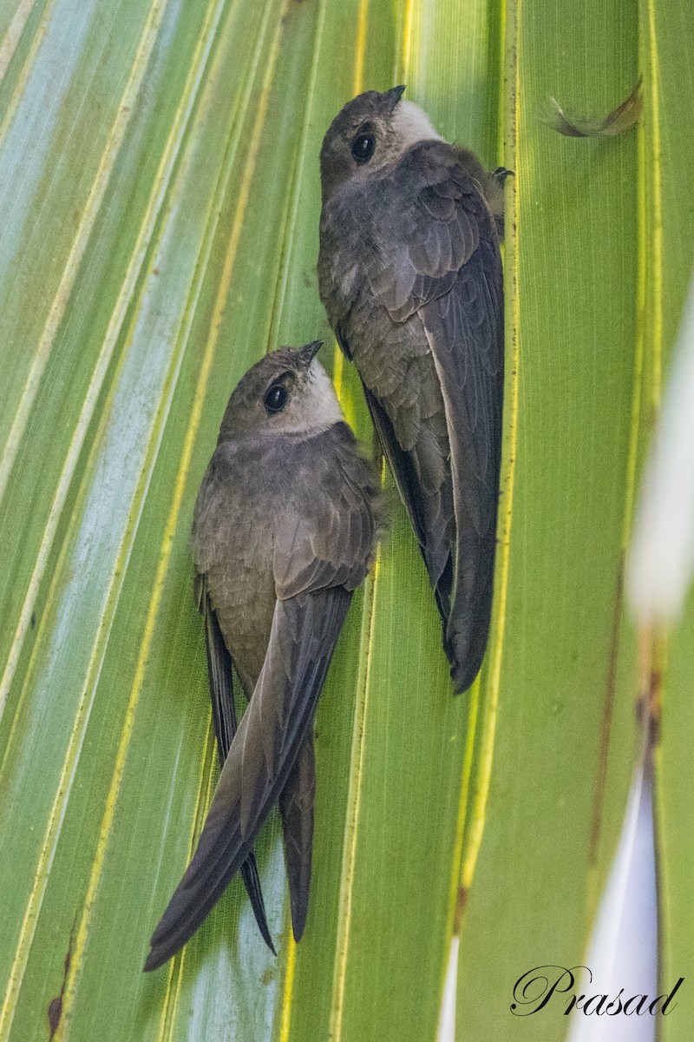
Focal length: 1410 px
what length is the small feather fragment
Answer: 0.8 inches
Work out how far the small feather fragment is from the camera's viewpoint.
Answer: 11.5 inches
